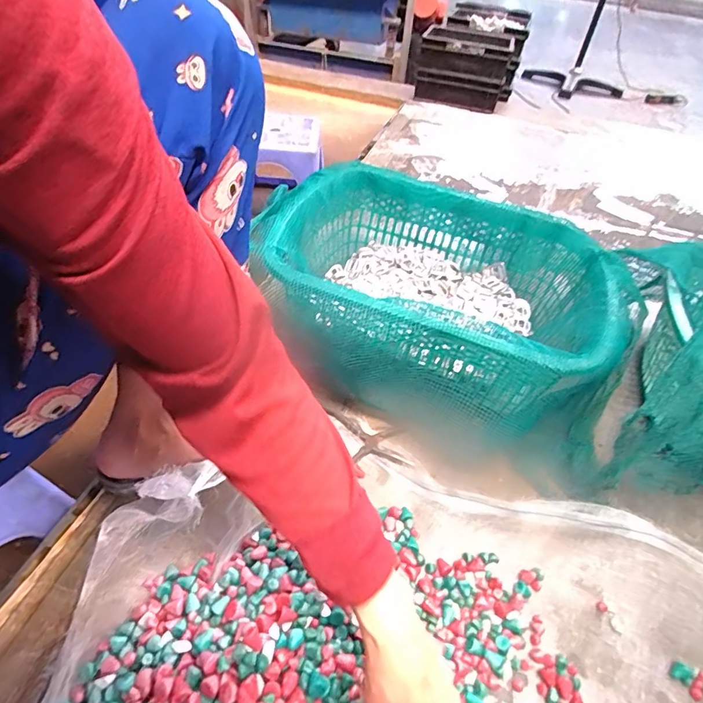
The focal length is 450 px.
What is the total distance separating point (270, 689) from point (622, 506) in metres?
0.431

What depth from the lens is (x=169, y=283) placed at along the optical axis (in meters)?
0.223

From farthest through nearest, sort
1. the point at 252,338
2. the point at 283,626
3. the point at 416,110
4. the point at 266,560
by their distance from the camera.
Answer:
the point at 416,110, the point at 266,560, the point at 283,626, the point at 252,338

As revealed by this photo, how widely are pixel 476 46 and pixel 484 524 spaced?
6.078ft

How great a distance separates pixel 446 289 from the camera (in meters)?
0.739

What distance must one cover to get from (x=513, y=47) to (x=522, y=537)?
1.814m

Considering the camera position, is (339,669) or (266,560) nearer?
(339,669)

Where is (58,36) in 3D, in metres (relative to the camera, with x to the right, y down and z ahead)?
(-0.093, -0.100, 0.143)

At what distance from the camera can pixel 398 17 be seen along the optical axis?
196.6 cm

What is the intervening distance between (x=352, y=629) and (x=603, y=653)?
0.255 metres

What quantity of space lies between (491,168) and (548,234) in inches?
29.57

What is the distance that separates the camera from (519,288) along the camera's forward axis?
778 mm

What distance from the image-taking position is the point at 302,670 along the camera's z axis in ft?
1.194

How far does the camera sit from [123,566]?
41.0cm

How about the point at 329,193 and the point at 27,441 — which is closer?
the point at 27,441

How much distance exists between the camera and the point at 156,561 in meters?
0.452

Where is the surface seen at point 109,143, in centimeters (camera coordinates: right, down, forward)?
(-9.1, -7.8, 16.8)

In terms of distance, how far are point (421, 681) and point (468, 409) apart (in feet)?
1.258

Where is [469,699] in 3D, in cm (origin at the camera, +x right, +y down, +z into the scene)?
(10.5, 30.8, 39.8)

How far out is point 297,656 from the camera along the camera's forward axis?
369 mm

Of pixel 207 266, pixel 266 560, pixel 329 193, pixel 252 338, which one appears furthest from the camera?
pixel 329 193

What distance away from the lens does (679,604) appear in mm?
470

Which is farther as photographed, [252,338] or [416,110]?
[416,110]
